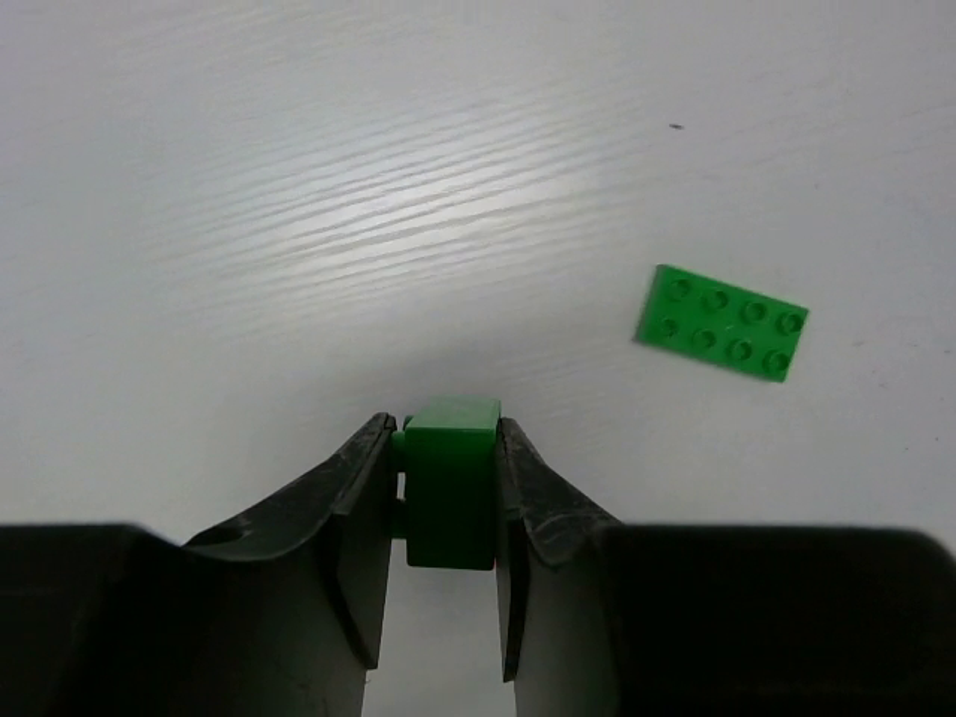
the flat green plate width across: 0.03 m
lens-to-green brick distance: 0.13 m
